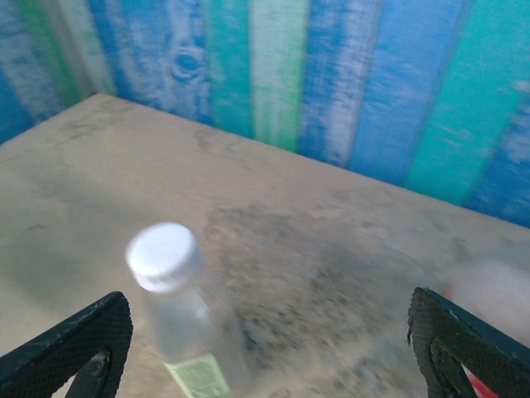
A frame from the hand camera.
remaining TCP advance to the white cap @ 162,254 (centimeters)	7.6
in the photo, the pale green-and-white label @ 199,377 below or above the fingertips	below
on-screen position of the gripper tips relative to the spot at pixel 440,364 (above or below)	above
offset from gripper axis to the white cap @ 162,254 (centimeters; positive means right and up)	-6.0, -4.0
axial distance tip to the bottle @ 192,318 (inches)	2.8
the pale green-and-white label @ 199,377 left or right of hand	left
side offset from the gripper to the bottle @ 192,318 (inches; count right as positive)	-1.9
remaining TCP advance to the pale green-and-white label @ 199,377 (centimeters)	8.0
